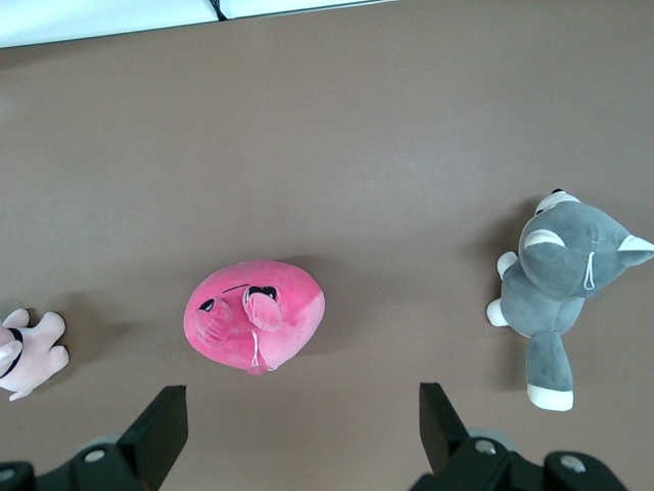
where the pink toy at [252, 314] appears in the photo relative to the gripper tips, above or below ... above
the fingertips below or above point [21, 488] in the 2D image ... above
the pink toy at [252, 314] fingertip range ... 11 inches
